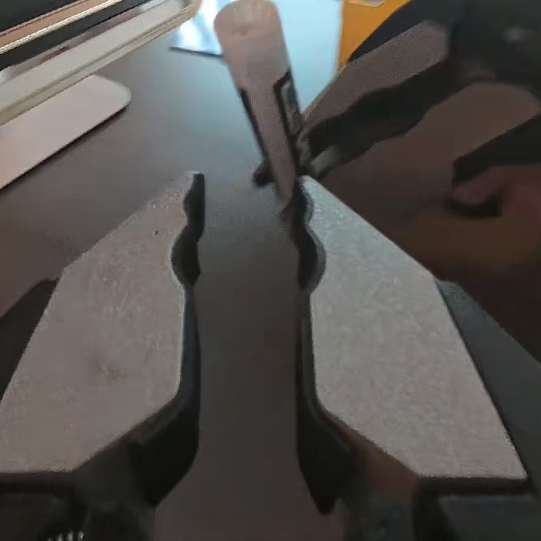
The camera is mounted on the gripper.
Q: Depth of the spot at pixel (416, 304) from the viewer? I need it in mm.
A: 91 mm
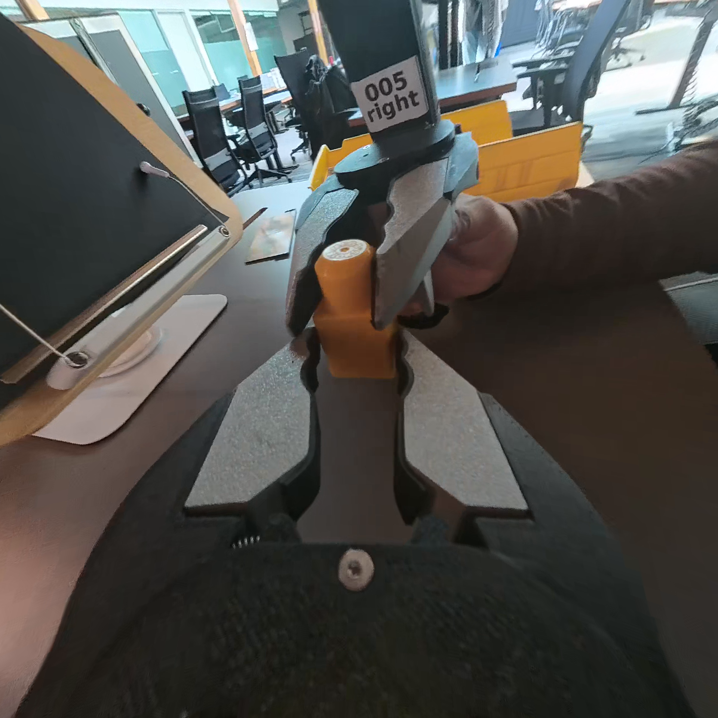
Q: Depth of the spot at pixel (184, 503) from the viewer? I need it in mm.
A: 64 mm
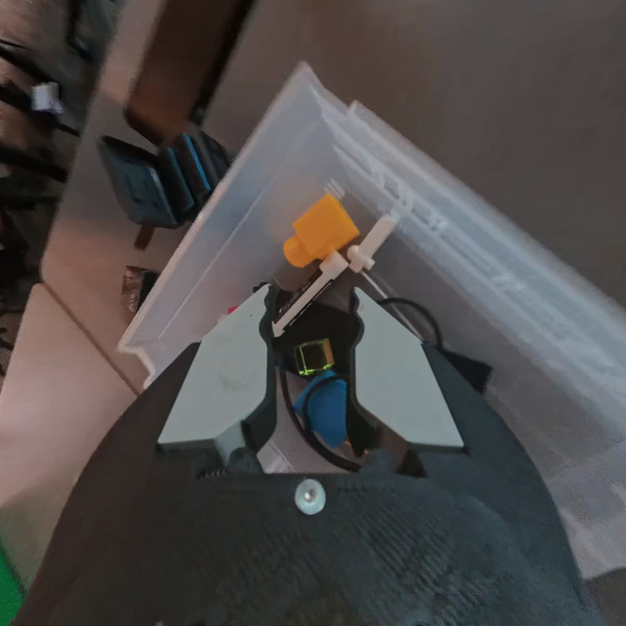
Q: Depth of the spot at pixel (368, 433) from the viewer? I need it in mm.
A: 69 mm
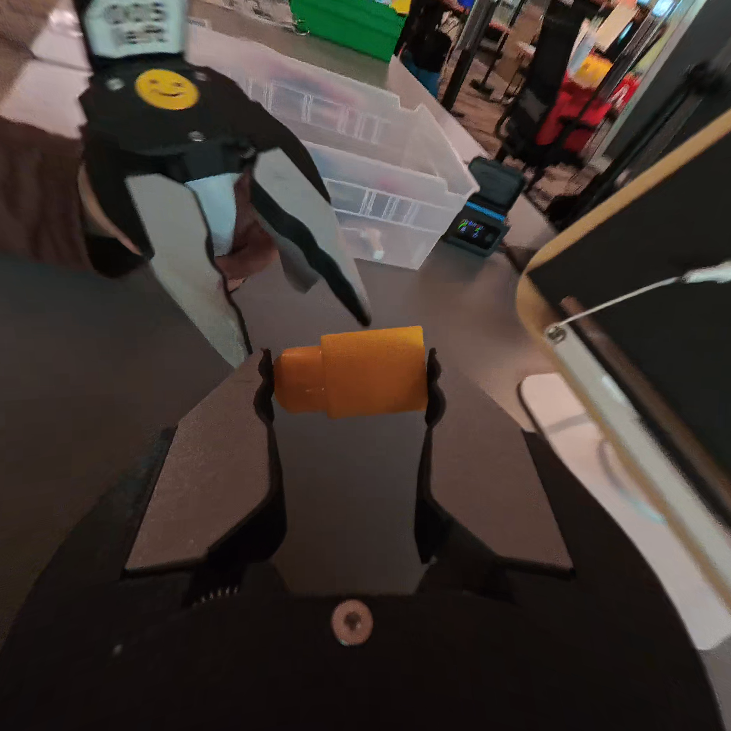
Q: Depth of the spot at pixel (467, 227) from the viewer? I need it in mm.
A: 457 mm
